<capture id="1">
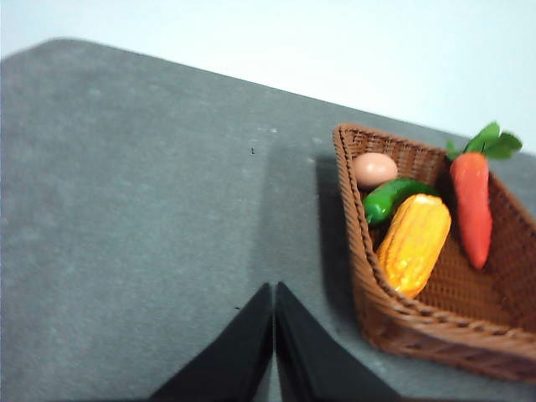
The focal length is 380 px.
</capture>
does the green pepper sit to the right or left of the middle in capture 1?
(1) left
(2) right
(2)
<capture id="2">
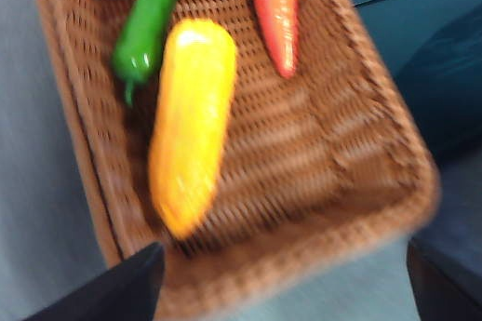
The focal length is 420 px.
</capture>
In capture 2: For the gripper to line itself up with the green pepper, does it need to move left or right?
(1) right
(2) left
(2)
